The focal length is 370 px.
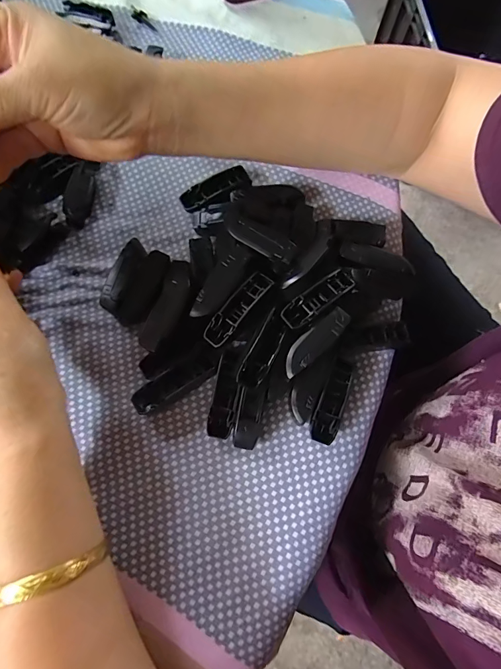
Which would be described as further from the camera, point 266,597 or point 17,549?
point 266,597

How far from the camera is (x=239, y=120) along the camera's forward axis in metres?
0.212

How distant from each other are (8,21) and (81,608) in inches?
11.00

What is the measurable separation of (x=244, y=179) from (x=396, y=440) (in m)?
0.246

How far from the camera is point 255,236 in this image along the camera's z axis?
0.246 meters

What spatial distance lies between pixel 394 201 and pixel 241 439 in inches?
8.65

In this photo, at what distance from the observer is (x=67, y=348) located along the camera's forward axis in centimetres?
25.4

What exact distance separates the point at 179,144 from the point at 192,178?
0.079 meters

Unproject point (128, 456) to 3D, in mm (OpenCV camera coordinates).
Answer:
(-77, 77, 236)

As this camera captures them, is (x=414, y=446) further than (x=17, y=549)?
Yes

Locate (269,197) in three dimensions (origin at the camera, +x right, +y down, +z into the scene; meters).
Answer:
(0.014, -0.102, 0.274)

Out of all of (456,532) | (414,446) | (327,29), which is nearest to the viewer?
(456,532)

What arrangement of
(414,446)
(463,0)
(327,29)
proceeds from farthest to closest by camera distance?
(463,0), (327,29), (414,446)

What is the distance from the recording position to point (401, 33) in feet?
4.768

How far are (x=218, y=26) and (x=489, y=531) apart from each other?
44.0 centimetres

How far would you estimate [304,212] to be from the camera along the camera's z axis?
0.900 ft

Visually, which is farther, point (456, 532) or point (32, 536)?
point (456, 532)

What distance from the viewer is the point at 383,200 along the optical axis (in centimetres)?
29.6

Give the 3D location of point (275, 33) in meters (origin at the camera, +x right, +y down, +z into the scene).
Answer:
(0.023, -0.280, 0.340)

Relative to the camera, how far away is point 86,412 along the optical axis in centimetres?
24.2

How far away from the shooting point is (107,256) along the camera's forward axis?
27.5 centimetres

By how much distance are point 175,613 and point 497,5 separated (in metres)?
1.611

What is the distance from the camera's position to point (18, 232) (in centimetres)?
26.7
